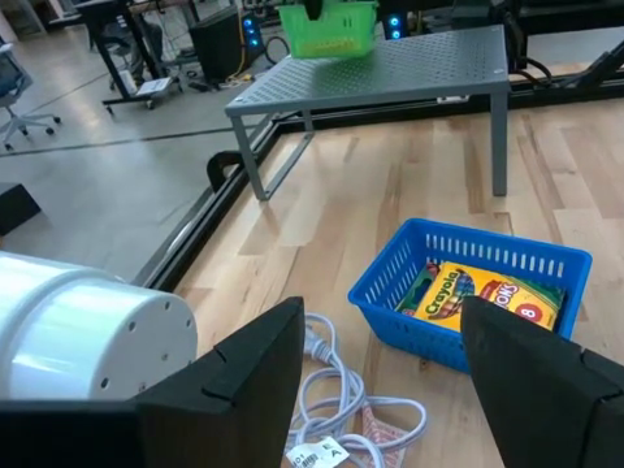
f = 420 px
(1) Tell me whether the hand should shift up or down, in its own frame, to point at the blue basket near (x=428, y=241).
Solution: down
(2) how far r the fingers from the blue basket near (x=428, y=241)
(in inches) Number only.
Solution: 11.1
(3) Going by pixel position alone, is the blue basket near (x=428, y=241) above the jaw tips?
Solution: yes
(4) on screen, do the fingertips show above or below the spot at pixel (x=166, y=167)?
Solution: below
